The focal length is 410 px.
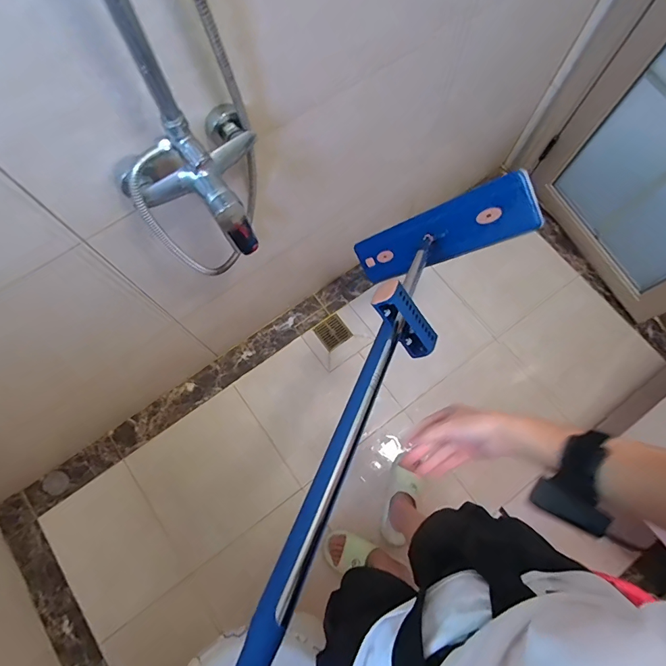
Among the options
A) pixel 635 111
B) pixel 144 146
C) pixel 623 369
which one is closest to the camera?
pixel 144 146

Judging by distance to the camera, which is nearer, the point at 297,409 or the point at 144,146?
the point at 144,146

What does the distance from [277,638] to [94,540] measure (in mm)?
997

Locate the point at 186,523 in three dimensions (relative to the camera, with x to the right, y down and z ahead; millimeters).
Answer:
(-414, 536, 1160)

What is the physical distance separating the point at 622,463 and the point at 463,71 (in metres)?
1.175

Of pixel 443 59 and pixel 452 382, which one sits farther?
pixel 452 382

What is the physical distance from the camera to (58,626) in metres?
1.044

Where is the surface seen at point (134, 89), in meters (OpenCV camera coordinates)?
(-0.241, -0.296, 0.500)

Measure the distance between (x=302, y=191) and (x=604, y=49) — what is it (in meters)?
0.937

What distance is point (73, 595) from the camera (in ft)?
3.518

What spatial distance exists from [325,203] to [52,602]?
4.457 ft

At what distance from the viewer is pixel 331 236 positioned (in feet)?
4.573

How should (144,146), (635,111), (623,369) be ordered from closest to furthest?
(144,146)
(635,111)
(623,369)

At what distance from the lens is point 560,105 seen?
1.300 m

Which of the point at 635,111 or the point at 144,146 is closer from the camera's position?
the point at 144,146

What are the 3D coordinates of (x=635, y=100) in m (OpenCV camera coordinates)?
(0.823, -0.632, 1.121)

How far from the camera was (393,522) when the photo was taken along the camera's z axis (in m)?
1.119

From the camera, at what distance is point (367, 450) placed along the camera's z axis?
1.213 metres

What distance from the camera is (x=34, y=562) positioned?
1093mm

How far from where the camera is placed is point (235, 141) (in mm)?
576

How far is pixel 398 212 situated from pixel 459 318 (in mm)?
424

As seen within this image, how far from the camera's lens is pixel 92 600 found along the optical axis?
1.072m

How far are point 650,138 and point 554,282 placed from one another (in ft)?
1.489
